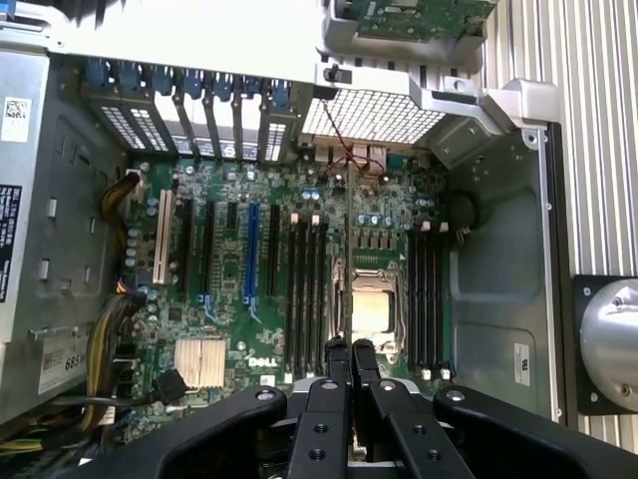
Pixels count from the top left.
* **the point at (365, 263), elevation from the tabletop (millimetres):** 0
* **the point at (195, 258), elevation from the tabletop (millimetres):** 0
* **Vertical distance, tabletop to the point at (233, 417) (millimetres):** 283
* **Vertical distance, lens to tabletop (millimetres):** 381
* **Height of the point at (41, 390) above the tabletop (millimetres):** 94
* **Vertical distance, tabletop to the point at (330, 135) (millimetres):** 45
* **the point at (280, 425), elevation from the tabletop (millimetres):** 276
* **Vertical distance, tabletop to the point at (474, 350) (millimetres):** 38
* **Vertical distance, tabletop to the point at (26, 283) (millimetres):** 136
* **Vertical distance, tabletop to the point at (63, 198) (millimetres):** 109
